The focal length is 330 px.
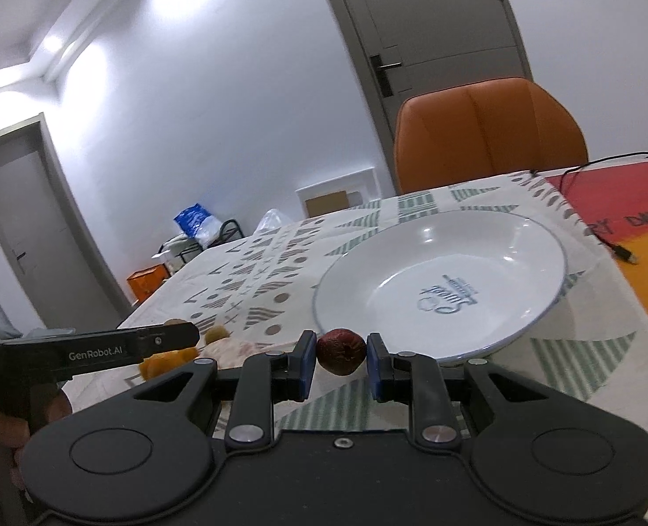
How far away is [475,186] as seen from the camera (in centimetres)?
45.9

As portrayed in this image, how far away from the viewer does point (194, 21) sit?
1.465 metres

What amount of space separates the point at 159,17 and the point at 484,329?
2.376 metres

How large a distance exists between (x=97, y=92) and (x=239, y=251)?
2.386 m

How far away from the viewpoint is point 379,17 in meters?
1.284

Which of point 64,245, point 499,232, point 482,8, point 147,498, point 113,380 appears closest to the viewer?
point 147,498

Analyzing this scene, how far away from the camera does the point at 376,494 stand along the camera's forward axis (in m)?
0.042

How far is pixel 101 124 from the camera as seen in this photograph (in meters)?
1.947

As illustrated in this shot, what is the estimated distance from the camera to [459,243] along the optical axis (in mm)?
304

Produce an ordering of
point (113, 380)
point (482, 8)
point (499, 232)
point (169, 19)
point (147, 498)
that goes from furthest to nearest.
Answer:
1. point (169, 19)
2. point (482, 8)
3. point (113, 380)
4. point (499, 232)
5. point (147, 498)

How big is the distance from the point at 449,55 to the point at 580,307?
1.589m

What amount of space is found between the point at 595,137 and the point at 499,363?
1.245 metres

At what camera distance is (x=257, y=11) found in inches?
54.46

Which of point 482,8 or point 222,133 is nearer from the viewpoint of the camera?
point 482,8

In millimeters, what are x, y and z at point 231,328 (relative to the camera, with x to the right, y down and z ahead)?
(-103, 72, 353)

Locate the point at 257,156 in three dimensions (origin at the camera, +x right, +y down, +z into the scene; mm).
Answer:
(-388, -618, 1818)

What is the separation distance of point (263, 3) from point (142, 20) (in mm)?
921

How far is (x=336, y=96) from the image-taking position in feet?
5.080

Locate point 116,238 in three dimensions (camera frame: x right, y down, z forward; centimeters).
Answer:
(-181.4, -20.5, 245.0)

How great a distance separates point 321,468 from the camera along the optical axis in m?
0.049

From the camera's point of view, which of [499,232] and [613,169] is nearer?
[499,232]

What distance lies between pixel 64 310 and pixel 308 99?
2.429 metres

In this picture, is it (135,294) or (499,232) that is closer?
(499,232)
